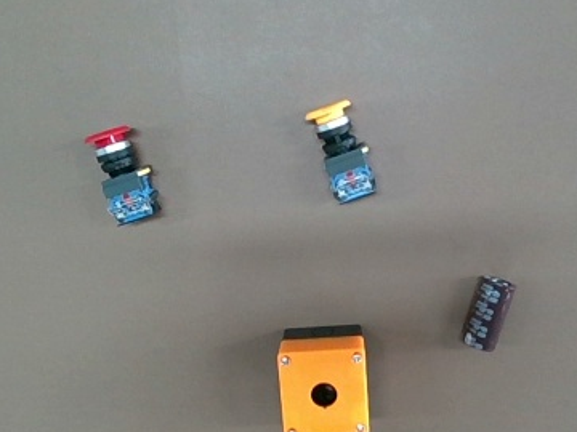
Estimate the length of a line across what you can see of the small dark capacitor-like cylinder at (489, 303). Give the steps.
Physical span ~ 6.5 cm
Edges: (475, 347), (499, 277)
Span in the image = sqrt((499 - 475)**2 + (347 - 277)**2) = 74 px
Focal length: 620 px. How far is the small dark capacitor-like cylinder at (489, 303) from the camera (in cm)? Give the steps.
Distance from the camera = focal length * physical span / span in the image = 620 * 6.5 / 74 = 54.5 cm
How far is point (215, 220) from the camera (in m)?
0.544
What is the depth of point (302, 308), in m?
0.561
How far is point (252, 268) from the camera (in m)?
0.553
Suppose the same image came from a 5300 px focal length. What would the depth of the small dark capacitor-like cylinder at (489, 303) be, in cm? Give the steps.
Distance from the camera = focal length * physical span / span in the image = 5300 * 6.5 / 74 = 465.5 cm
